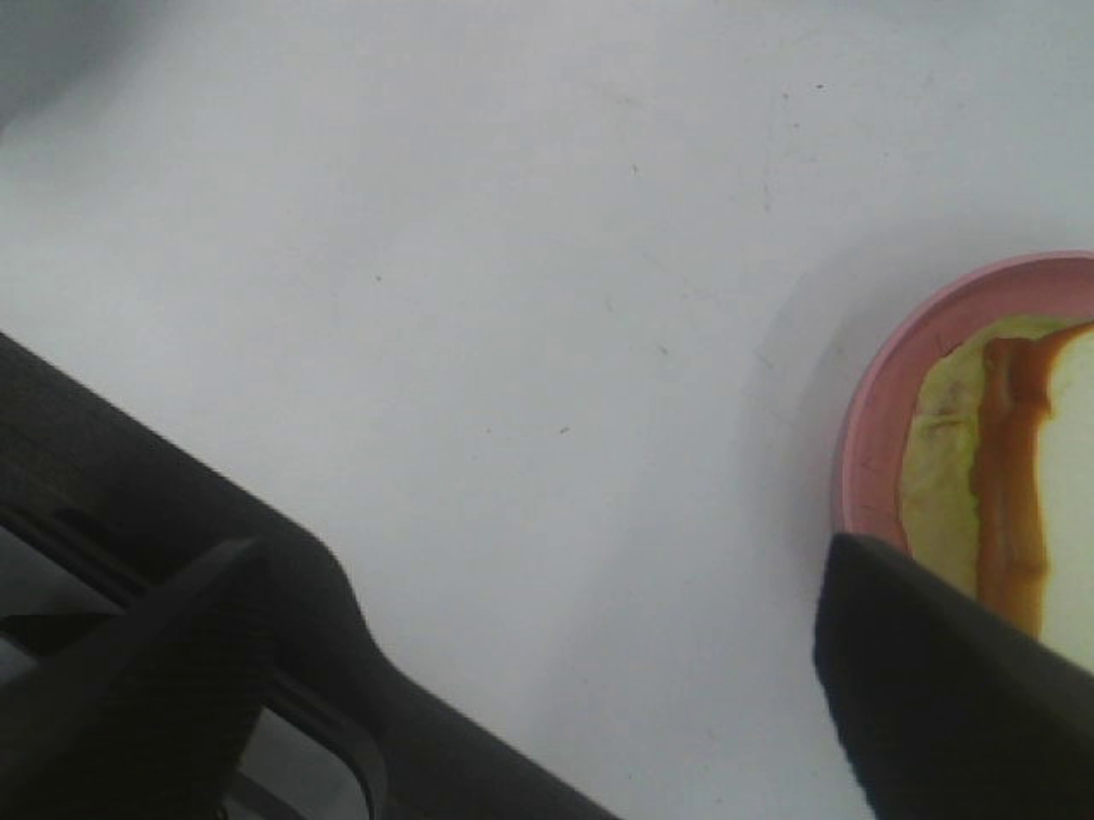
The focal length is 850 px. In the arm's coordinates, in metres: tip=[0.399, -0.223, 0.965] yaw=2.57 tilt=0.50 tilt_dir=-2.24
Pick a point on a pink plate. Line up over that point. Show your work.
Pink plate: at (1046, 282)
Spot straight below the gripper: (501, 530)
Gap right in the image ≈ 0.217 m
Gap up in the image ≈ 0.100 m
Image right, in the arm's axes = (cos(yaw), sin(yaw)) = (cos(2.57), sin(2.57)) = (-0.841, 0.541)
Image up, in the arm's axes = (-sin(yaw), cos(yaw)) = (-0.541, -0.841)
Move = gap right · image right + gap up · image up = 0.217 · (-0.841, 0.541) + 0.100 · (-0.541, -0.841) = (-0.237, 0.033) m
New position = tip + move = (0.399, -0.223) + (-0.237, 0.033) = (0.162, -0.190) m
Distance to move = √((-0.237)² + 0.033²) = 0.239 m
Lined up before the move (within 0.02 m)? 0.239 ≥ 0.02, so no
